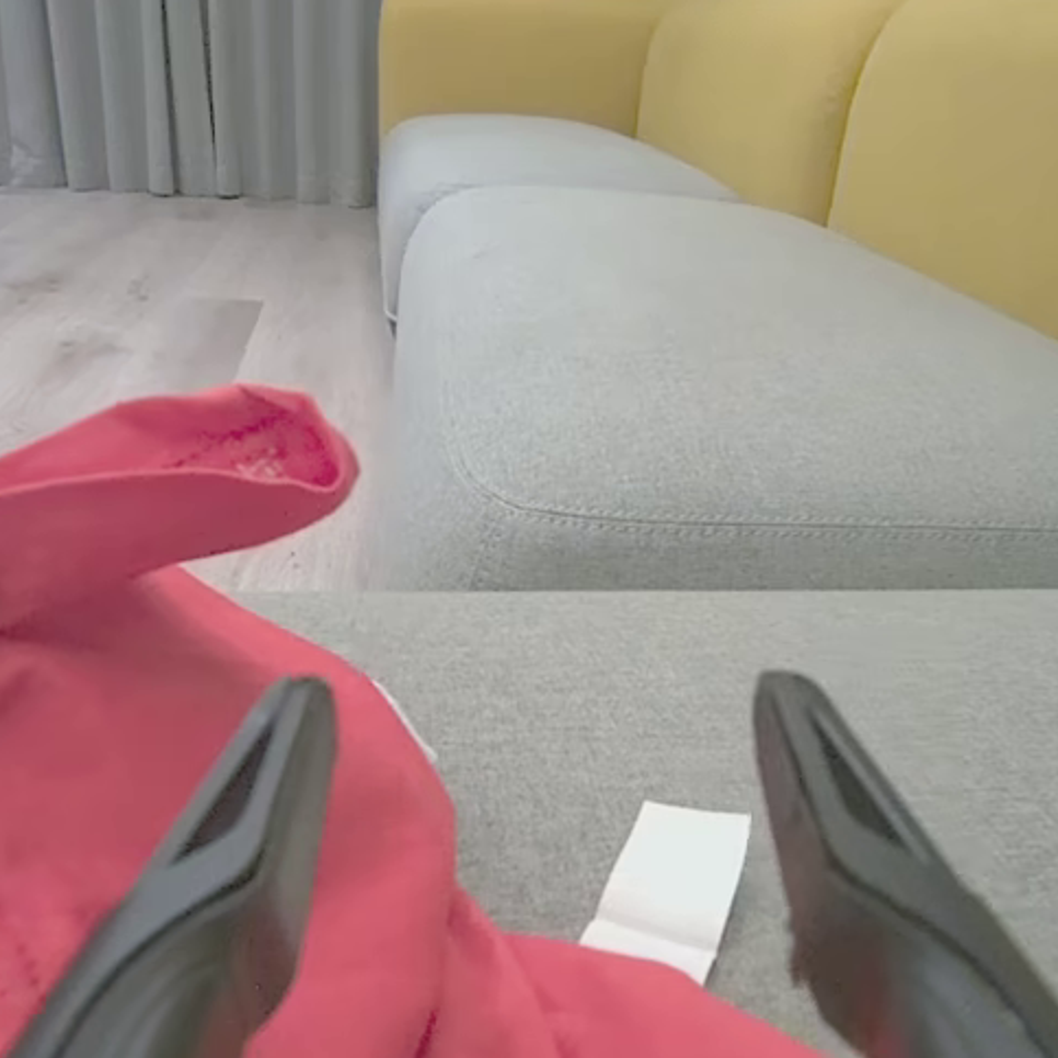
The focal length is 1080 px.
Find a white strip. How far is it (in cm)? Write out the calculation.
Location: (658, 923)
Opposite edges: (615, 863), (730, 899)
Apparent size = √((730 - 615)² + (899 - 863)²) = 121 px
True size ≈ 2.4 cm
Depth = focal length × true size / apparent size = 1080 × 2.4 / 121 = 21.4 cm
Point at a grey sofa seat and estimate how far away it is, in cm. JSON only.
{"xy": [706, 408], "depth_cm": 61.1}
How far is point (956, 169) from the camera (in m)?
1.192
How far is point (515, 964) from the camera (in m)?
0.181
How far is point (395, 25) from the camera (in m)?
2.519
